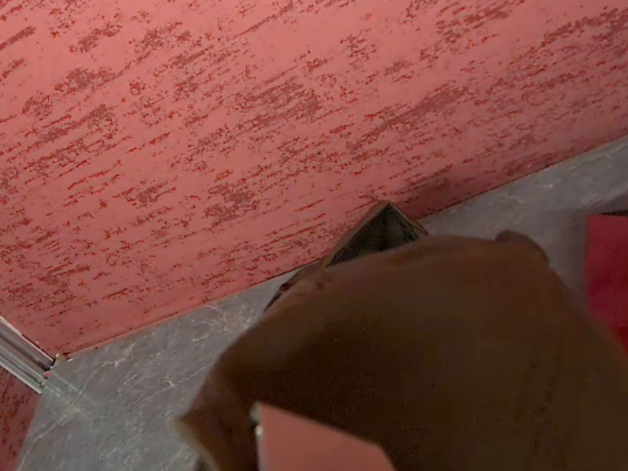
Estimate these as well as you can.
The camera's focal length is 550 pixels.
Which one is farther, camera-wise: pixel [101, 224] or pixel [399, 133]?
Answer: pixel [101, 224]
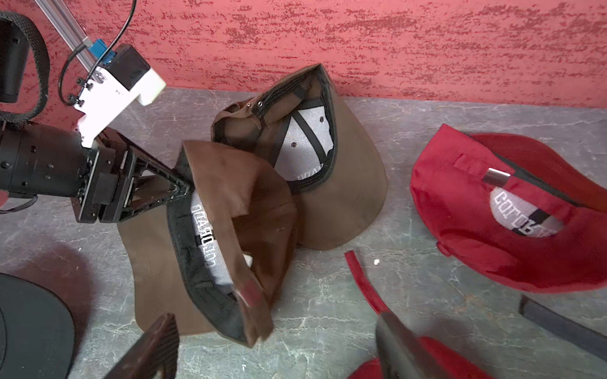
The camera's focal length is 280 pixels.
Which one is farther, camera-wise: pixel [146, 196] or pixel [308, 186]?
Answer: pixel [308, 186]
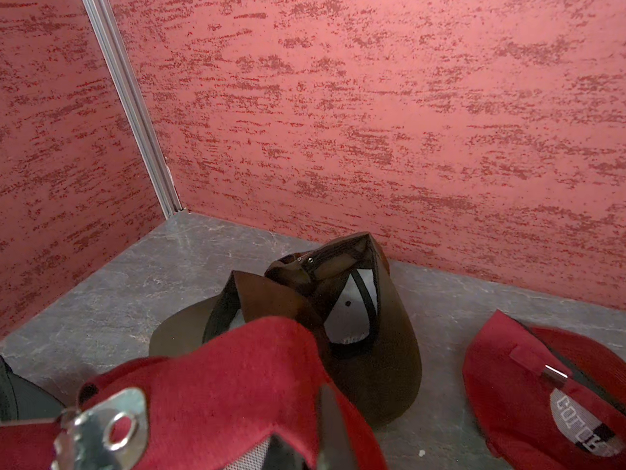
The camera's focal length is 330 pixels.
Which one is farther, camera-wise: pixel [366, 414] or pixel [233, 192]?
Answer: pixel [233, 192]
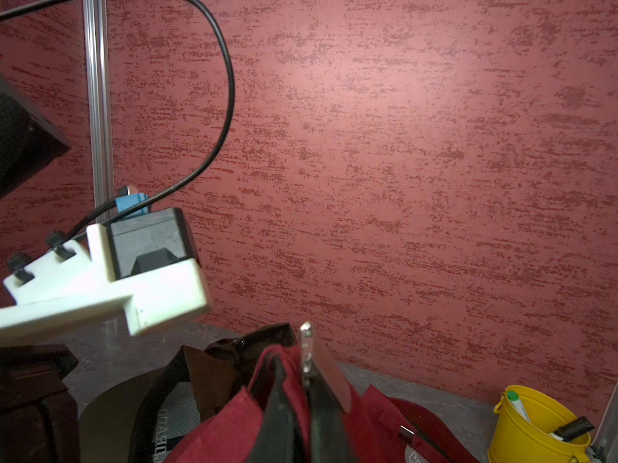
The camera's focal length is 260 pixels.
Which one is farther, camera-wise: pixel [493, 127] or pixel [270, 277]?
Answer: pixel [270, 277]
